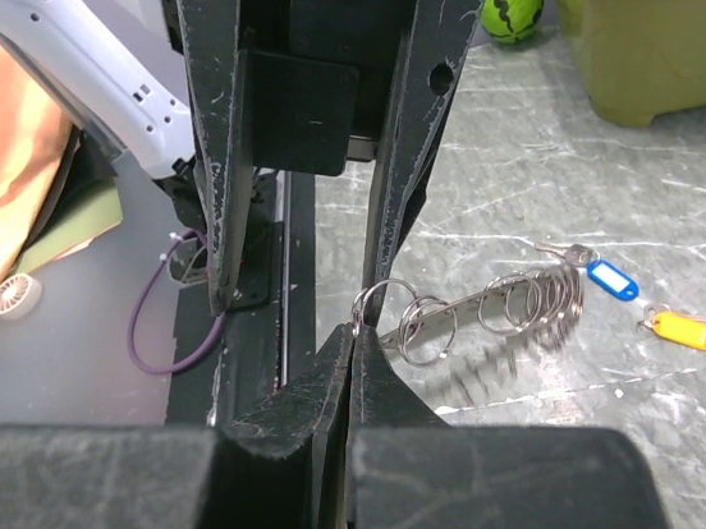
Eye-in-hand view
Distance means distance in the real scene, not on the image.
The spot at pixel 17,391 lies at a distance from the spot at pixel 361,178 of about 47 cm.
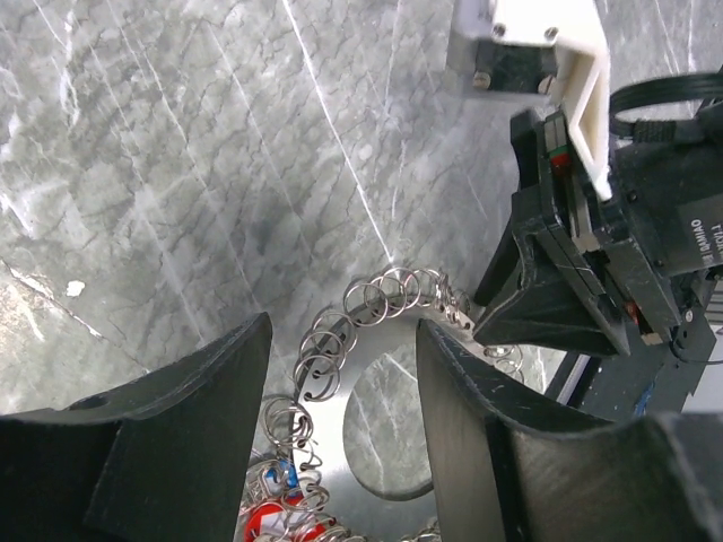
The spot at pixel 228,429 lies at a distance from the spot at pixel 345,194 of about 15 cm.
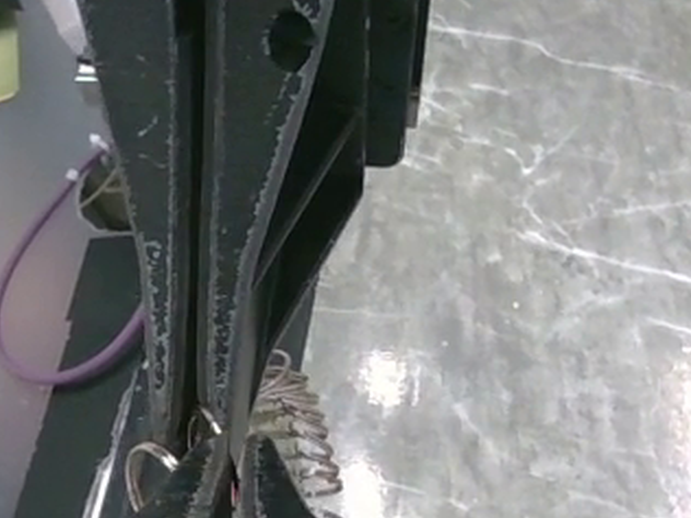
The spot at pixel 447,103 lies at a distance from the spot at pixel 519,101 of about 5 cm.
